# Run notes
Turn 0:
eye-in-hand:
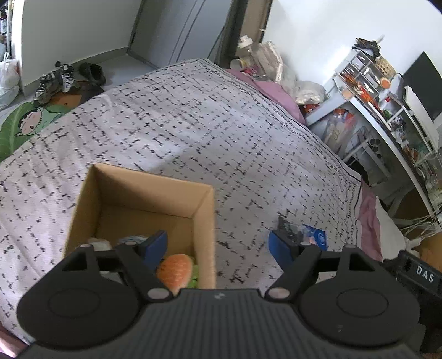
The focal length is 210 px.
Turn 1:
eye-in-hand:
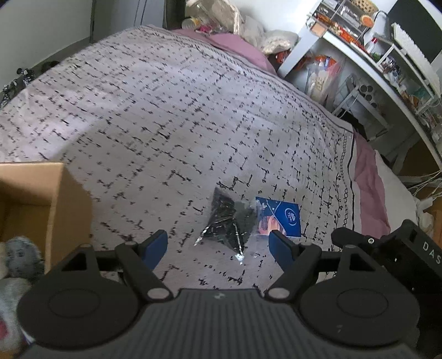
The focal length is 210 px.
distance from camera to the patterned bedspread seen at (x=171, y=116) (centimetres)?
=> 32.0 centimetres
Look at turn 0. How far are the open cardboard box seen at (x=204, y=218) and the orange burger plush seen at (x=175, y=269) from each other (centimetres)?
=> 7.2 centimetres
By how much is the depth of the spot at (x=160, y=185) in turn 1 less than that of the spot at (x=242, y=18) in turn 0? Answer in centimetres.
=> 36.9 centimetres
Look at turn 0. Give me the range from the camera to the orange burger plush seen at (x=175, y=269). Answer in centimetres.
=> 22.5 centimetres
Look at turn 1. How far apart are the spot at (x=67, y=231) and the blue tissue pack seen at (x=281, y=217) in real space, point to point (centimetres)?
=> 24.2 centimetres
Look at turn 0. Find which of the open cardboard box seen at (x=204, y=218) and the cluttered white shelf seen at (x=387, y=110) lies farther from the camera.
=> the cluttered white shelf
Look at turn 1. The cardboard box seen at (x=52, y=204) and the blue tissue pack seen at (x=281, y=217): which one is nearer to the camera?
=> the cardboard box
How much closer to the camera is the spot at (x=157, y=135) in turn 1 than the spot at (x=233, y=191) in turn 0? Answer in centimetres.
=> 8.3 centimetres
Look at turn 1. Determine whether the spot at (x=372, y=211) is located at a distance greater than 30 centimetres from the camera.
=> yes
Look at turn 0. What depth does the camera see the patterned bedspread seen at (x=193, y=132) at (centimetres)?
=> 42.3 centimetres
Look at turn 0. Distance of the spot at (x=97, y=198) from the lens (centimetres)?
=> 23.5 centimetres
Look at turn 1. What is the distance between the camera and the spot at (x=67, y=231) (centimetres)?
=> 13.4 centimetres
